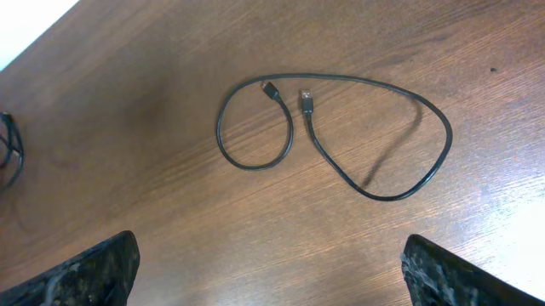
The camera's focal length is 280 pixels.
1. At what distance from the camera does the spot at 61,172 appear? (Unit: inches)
21.3 in, roughly.
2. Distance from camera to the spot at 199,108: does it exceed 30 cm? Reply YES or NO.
YES
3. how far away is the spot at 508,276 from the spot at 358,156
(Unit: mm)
approx 202 mm
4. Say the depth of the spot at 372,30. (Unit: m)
I'd say 0.353 m.
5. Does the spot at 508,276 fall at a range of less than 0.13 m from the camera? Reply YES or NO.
NO
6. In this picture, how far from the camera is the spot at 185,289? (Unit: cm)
Its depth is about 43.4 cm.
